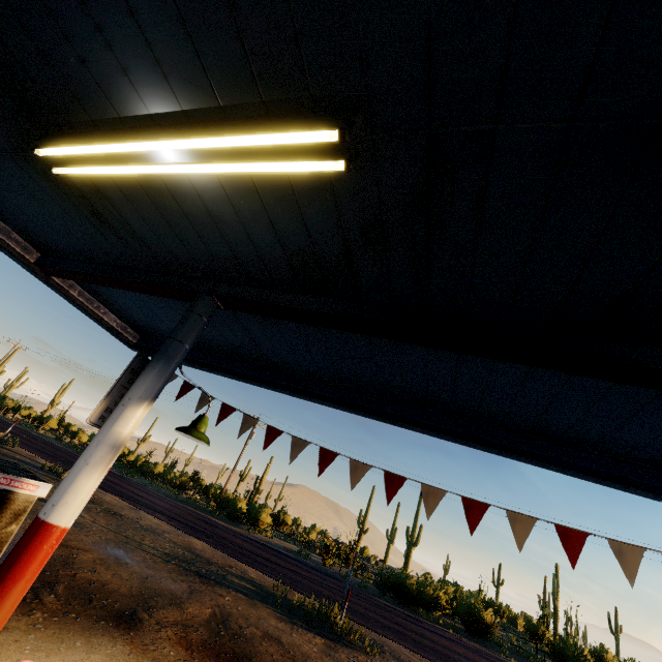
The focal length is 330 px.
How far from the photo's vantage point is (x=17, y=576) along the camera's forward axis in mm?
2576

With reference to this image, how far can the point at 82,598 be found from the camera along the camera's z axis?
5.26m

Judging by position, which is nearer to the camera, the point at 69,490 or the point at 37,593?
the point at 69,490

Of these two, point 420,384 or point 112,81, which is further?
point 420,384

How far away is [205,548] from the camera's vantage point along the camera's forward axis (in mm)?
11750

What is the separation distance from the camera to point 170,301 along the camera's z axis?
5.10 meters

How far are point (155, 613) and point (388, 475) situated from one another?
16.1 feet

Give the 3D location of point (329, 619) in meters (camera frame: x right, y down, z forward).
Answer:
(-0.04, 7.92, 9.10)

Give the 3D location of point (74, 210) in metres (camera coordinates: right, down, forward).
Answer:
(-3.01, -1.42, 3.89)

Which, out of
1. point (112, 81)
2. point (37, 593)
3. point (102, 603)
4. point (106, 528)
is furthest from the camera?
point (106, 528)

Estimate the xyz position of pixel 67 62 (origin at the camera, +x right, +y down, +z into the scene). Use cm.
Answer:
(-182, -185, 229)

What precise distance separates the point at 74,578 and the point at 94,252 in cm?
570

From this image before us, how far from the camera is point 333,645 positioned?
752 cm

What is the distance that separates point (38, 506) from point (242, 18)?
477 inches

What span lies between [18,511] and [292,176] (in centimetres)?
391

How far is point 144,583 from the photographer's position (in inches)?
267

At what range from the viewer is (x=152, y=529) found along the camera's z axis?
37.3 feet

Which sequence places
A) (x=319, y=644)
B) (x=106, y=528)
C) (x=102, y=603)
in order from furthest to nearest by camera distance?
(x=106, y=528)
(x=319, y=644)
(x=102, y=603)

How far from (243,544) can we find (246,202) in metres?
17.6

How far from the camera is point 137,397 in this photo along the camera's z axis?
3.30m

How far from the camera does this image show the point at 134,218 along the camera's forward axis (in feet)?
11.7

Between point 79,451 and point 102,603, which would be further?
point 79,451

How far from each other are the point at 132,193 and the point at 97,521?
10677 mm
